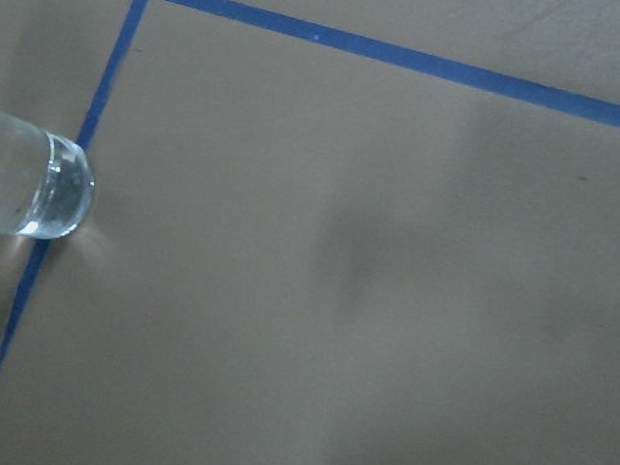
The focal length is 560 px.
Please identify which of point [134, 31] and point [498, 171] is nearest the camera.
[A] point [498, 171]
[B] point [134, 31]
=> [A]
Please identify which of point [447, 404] and point [65, 54] is nearest the camera.
[A] point [65, 54]
[B] point [447, 404]
=> [B]
Please identify which of point [11, 101] and point [219, 243] is nearest the camera.
[A] point [11, 101]
[B] point [219, 243]
=> [B]
Depth estimate for point [228, 187], please.
[A] 57.3 inches
[B] 12.1 inches
[C] 26.3 inches
=> [B]
How far are point [447, 404] and point [219, 243] from each other?
[A] 2.2 inches
[B] 5.6 inches
[C] 3.5 inches
[D] 1.4 inches
=> [B]
How much is the distance from point [11, 101] to point [228, 187]?
[A] 6.2 inches
[B] 3.0 inches
[C] 12.8 inches
=> [A]
How far are point [498, 171] and point [65, 54] from each other?
[A] 10.4 inches
[B] 3.0 inches
[C] 1.6 inches
[D] 5.6 inches
=> [A]
